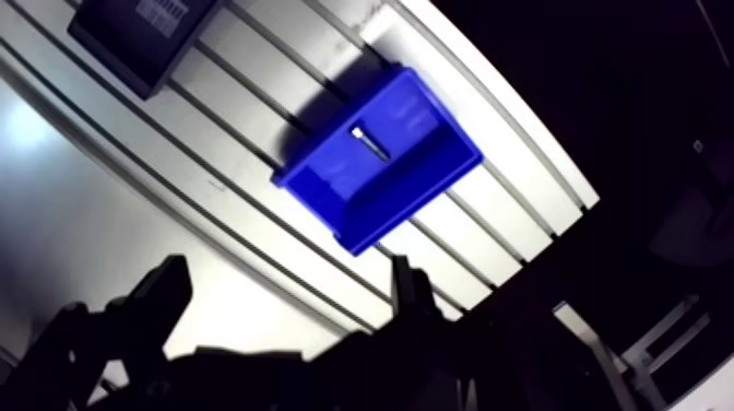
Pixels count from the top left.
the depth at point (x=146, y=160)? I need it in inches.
16.4 inches
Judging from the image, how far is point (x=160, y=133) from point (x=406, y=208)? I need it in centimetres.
27.1 centimetres
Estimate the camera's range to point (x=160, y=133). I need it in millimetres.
405 millimetres
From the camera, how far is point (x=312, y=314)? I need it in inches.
20.2 inches
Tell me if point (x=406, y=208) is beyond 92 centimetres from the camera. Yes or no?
no
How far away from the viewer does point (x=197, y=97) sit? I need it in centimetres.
39.2 centimetres
